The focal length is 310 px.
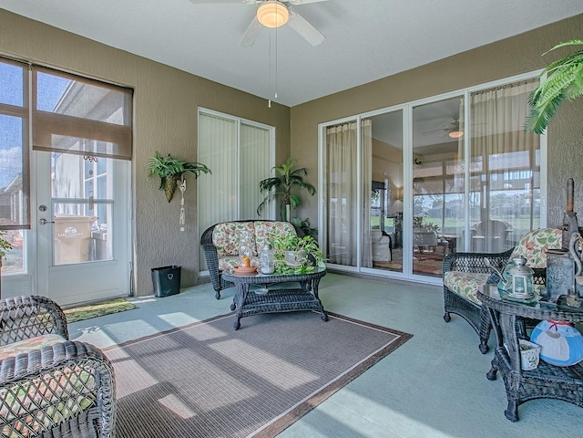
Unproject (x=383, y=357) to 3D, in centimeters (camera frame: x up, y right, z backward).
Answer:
(-106, 70, -234)

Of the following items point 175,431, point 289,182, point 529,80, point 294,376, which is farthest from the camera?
point 289,182

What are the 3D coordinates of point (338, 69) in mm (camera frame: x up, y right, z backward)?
(2214, 697, -4539)

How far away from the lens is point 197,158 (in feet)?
15.5

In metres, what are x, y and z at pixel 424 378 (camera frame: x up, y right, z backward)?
(-1.07, 0.90, -2.05)

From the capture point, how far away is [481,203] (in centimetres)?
405

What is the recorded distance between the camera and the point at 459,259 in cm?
309

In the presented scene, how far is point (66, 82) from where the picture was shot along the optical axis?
3.65 m

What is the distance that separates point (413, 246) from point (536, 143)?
1961 mm

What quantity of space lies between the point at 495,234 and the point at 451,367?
2.46 meters

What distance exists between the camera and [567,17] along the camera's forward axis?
10.9 ft

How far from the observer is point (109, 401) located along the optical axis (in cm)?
115

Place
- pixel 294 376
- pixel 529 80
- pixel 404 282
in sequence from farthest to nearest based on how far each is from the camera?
pixel 404 282
pixel 529 80
pixel 294 376

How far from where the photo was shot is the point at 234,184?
530 cm

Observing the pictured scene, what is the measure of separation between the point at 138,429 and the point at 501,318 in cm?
213

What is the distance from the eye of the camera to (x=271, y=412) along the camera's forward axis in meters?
1.70

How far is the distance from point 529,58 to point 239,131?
13.5 feet

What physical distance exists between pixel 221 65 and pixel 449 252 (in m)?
4.22

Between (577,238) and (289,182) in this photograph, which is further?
(289,182)

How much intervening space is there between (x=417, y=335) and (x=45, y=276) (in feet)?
13.2

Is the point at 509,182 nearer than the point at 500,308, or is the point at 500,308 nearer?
the point at 500,308

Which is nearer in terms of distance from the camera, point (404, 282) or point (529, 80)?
point (529, 80)

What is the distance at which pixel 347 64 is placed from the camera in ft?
14.3
